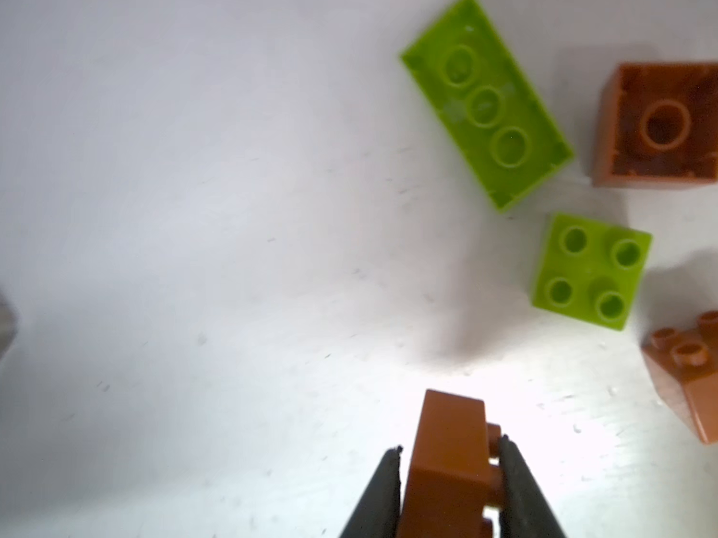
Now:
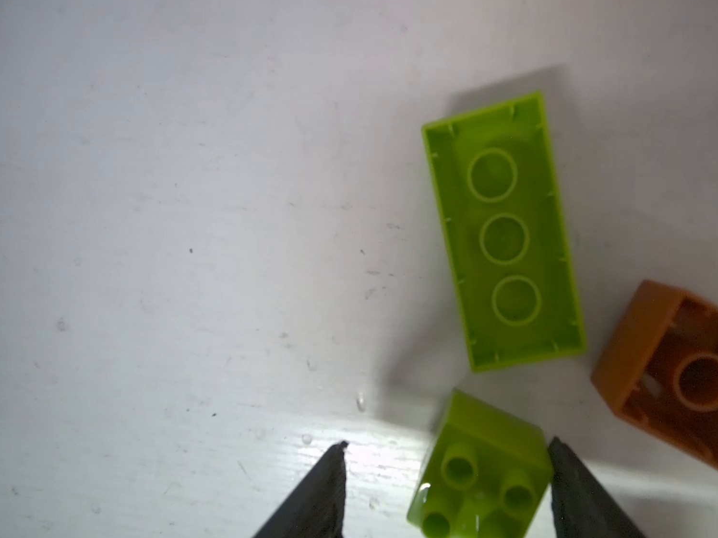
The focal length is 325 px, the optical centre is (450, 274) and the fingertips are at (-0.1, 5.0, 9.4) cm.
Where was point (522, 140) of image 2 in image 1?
[471, 30]
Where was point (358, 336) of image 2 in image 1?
[410, 244]
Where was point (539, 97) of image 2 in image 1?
out of view
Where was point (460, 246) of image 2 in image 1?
[455, 126]
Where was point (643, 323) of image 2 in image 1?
[606, 109]
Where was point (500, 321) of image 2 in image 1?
[505, 168]
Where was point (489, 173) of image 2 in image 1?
[457, 66]
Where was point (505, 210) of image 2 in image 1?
[478, 85]
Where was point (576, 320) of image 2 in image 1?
[560, 138]
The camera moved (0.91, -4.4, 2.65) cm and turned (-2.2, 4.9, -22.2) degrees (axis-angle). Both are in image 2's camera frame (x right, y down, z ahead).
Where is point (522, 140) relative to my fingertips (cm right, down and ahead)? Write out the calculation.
Match in image 1: (471, 30)
Lens distortion: small, but non-square pixels can throw off triangulation
Depth by eye ≈ 8.5 cm
Right of the camera ≈ 1.9 cm
Down from the camera ≈ -3.3 cm
From the fingertips = (right, down, depth) − fingertips = (1.9, -3.3, 8.5) − (-0.1, 5.0, 9.4) = (2.0, -8.3, -0.9) cm
Between the fingers? no
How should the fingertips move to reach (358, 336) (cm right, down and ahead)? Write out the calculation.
Match in image 1: (410, 244)
Lens distortion: small
With the camera's turn undone = (410, 244) rotated by (2.2, -4.9, 22.2) degrees = (399, 213)
Disparity in y = 213 − 336 = -123 px
Pixels from centre = 213 − 274 = -61 px
Depth = (focal length × move down − pixels from centre × move ahead) / disparity = (325 × (-4.4) − (-61) × 2.65) / (-123) = (-1430 − (-161.65)) / (-123) = -1268.35 / (-123) = 10.3 cm
Right of the camera ≈ -2.9 cm
Down from the camera ≈ 1.8 cm
From the fingertips = (right, down, depth) − fingertips = (-2.9, 1.8, 10.3) − (-0.1, 5.0, 9.4) = (-2.8, -3.2, 0.9) cm
Between the fingers? no
